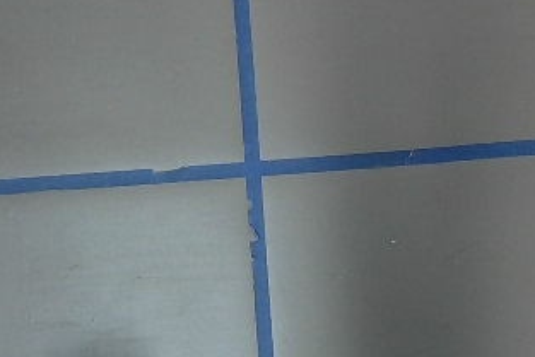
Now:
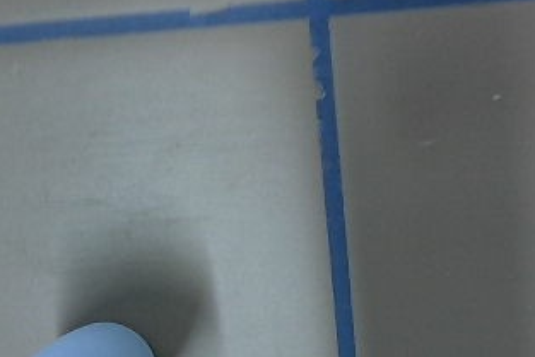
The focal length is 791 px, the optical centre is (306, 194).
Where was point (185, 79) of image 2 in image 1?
[146, 224]
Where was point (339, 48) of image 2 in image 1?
[268, 202]
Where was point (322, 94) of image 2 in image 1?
[255, 238]
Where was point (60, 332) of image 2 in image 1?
out of view
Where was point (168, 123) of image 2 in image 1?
[131, 259]
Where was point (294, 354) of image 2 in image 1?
out of view
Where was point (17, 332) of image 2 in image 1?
out of view
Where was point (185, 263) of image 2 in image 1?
out of view
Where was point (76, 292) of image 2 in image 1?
out of view
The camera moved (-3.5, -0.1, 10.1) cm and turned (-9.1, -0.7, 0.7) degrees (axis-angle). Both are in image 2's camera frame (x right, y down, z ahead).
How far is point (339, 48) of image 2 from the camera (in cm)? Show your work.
Match in image 1: (268, 202)
Lens distortion: small
Without the rotation = (268, 202) rotated by (9.1, 0.7, -0.7) degrees = (277, 76)
Disparity in x = 277 - 339 = -62 px
Pixels from centre = 277 - 306 = -29 px
Depth = (focal length × move right - pixels from centre × move ahead) / disparity = (791 × (-3.5) - (-29) × 10.1) / (-62) = (-2768.5 - (-292.9)) / (-62) = -2475.6 / (-62) = 39.9 cm
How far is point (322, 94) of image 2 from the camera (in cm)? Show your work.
Match in image 1: (255, 238)
Lens distortion: small
Without the rotation = (255, 238) rotated by (9.1, 0.7, -0.7) degrees = (264, 113)
Disparity in x = 264 - 322 = -58 px
Pixels from centre = 264 - 306 = -42 px
Depth = (focal length × move right - pixels from centre × move ahead) / disparity = (791 × (-3.5) - (-42) × 10.1) / (-58) = (-2768.5 - (-424.2)) / (-58) = -2344.3 / (-58) = 40.4 cm
